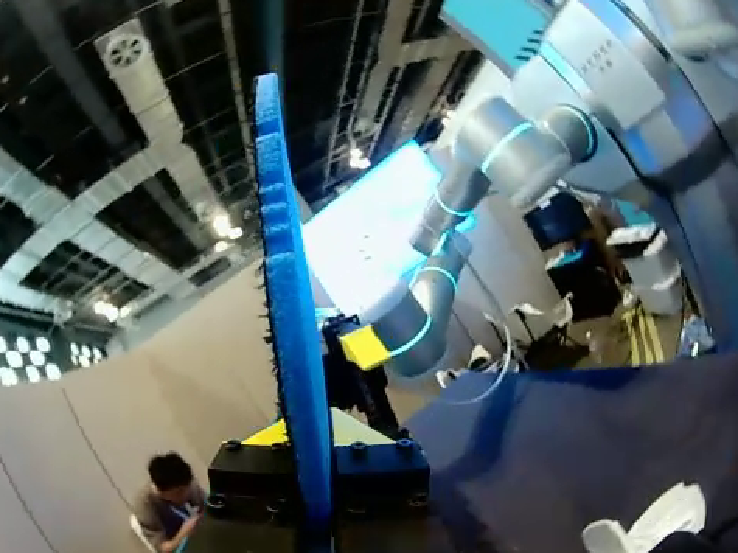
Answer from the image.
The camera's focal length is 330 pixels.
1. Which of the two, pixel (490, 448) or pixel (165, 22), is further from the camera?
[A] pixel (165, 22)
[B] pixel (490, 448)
A
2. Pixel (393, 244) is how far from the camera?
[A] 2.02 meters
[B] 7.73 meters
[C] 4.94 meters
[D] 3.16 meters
A
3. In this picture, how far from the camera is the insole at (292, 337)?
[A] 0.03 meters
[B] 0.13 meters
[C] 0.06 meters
C
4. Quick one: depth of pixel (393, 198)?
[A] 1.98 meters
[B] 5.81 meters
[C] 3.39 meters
A
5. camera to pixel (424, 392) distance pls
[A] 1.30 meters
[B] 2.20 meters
B
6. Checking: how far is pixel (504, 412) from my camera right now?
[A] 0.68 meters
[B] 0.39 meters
A
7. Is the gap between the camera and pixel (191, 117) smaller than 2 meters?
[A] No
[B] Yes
A
